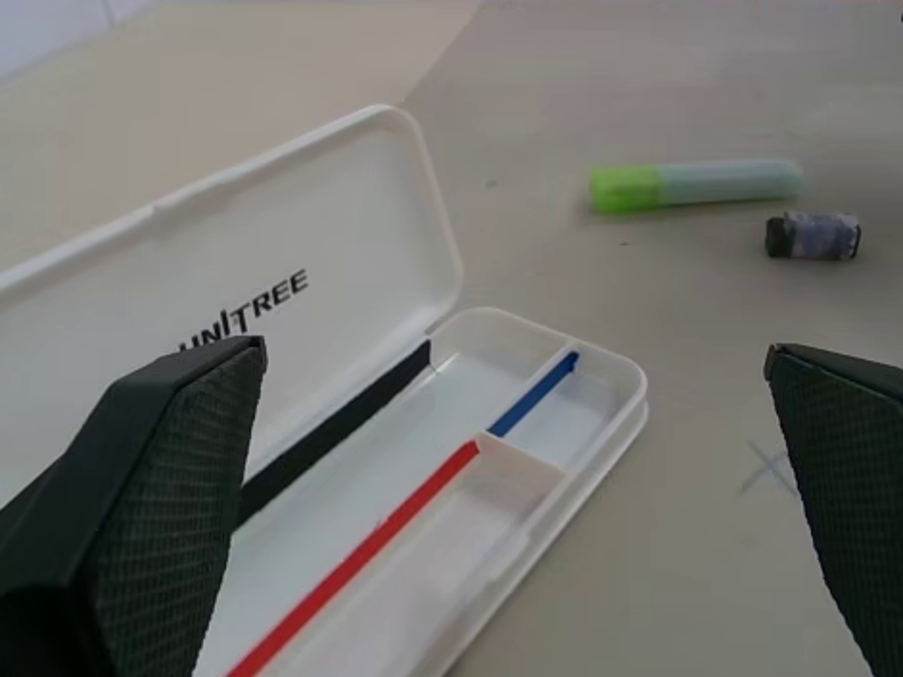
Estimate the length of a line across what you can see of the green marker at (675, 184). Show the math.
Actual span ≈ 11.1 cm
Edge pixels: (591, 192), (803, 173)
Apparent span = √((803 − 591)² + (192 − 173)²) = 213 px
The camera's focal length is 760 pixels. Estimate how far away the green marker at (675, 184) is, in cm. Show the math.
Depth = focal length × actual span ÷ apparent span = 760 × 11.1 ÷ 213 = 39.6 cm
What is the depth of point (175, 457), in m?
0.073
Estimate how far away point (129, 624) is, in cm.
6.4
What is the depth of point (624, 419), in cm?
25.4
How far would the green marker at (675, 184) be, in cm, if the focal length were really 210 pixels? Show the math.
Depth = focal length × actual span ÷ apparent span = 210 × 11.1 ÷ 213 = 10.9 cm
